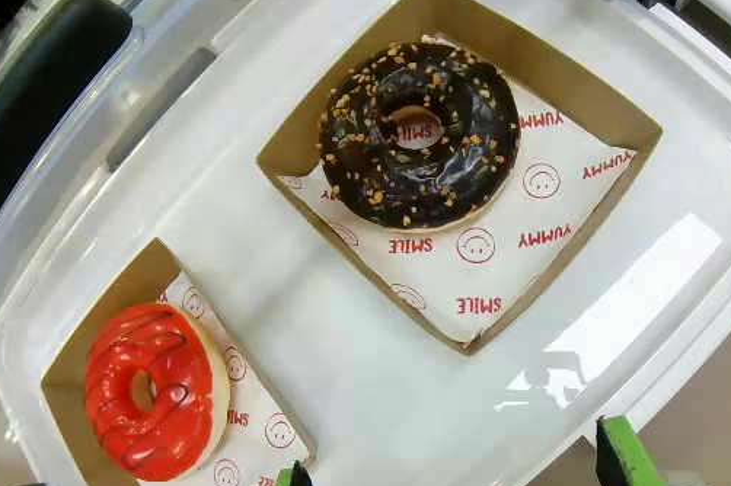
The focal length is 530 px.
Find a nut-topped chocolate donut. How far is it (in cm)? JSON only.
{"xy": [395, 185], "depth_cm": 22.3}
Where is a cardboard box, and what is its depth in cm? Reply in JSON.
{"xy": [431, 9], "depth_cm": 24.0}
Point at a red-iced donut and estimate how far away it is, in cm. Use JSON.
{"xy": [162, 443], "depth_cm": 23.5}
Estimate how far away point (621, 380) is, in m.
0.211
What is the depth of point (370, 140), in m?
0.225
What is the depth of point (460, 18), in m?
0.237
